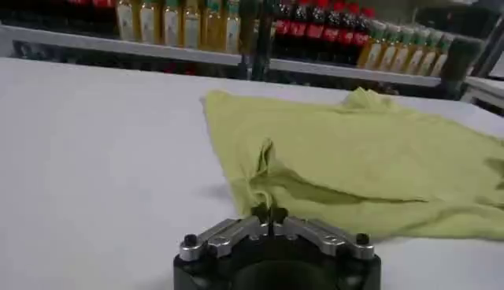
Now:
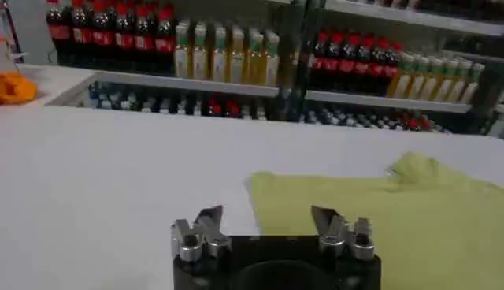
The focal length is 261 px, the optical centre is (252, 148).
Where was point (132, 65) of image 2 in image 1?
[65, 23]
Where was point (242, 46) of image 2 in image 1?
[197, 5]
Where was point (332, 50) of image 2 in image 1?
[299, 13]
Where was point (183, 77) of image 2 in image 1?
[129, 40]
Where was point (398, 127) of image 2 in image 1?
hidden
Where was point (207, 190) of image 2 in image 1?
[101, 149]
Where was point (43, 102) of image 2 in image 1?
out of view
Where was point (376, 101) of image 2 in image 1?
[345, 72]
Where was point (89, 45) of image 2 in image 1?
out of view
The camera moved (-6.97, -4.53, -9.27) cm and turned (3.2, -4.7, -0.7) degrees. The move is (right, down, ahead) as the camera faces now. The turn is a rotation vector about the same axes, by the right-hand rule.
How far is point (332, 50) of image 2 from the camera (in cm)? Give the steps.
Match in image 1: (299, 13)
Lens distortion: small
Corrected for the turn = (299, 13) rotated by (-3.2, 4.7, 0.7) degrees = (321, 29)
Shift in y = 29 - 50 = -21 px
Pixels from centre = 29 - 148 = -119 px
Depth = (focal length * move down - pixels from centre * move ahead) / shift = (261 * (-4.53) - (-119) * (-9.27)) / (-21) = (-1182.33 - 1103.13) / (-21) = -2285.46 / (-21) = 108.8 cm
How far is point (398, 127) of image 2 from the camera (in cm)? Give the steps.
Match in image 1: hidden, so can't triangulate
Depth by eye ~ 129.8 cm
